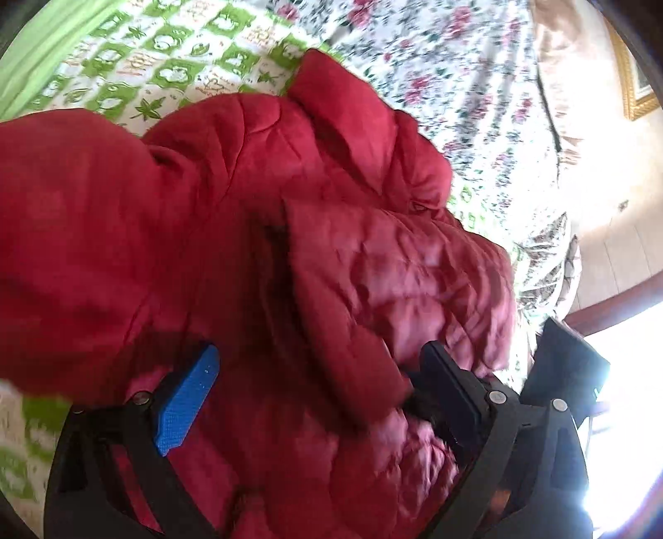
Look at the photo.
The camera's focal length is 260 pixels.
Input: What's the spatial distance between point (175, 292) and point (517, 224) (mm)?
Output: about 798 millimetres
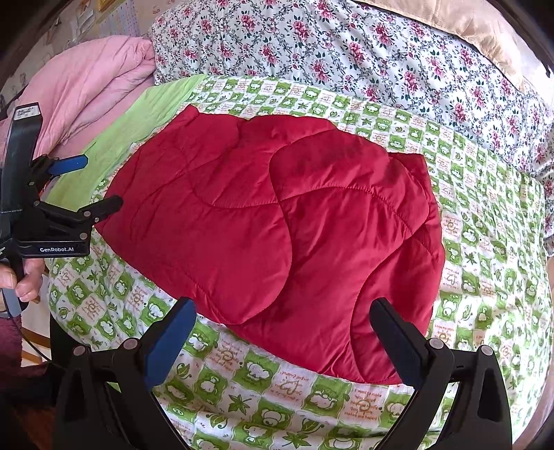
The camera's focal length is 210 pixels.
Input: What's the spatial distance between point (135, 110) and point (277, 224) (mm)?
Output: about 788 millimetres
